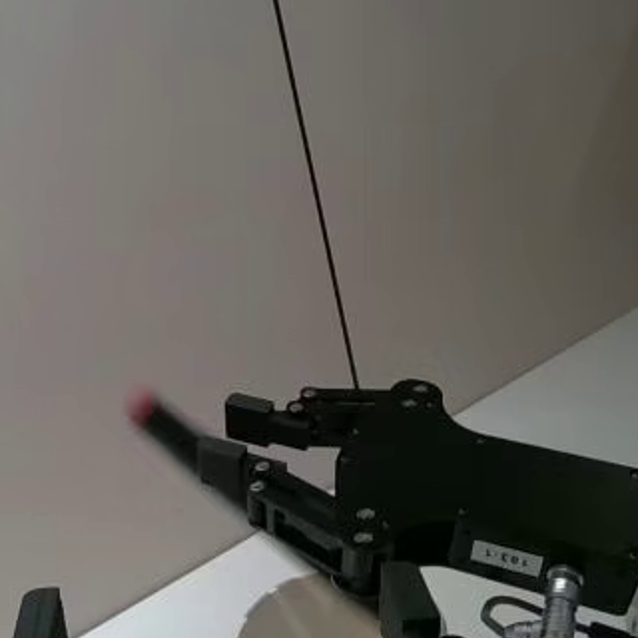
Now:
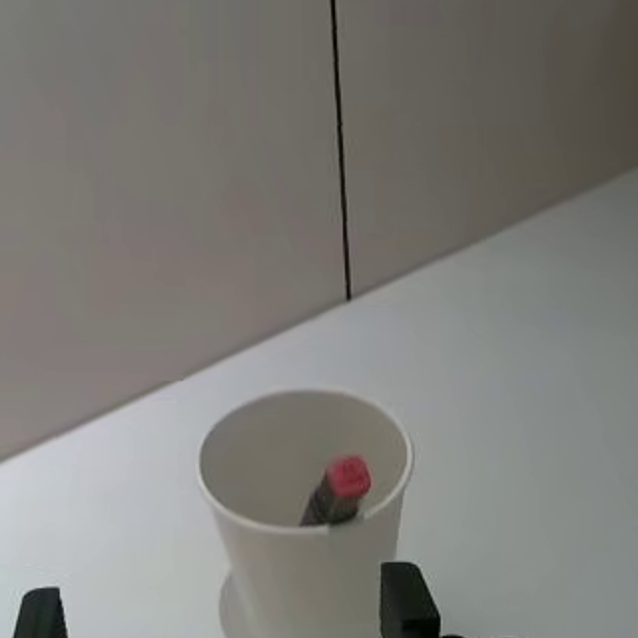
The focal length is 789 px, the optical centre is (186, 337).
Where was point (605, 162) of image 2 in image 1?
[602, 300]
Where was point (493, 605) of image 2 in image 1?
out of view
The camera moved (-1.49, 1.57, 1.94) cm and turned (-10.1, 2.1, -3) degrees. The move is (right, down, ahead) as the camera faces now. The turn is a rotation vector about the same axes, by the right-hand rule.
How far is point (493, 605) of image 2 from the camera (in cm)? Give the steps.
Match in image 1: out of view, so can't triangulate
Depth ≈ 37.9 cm
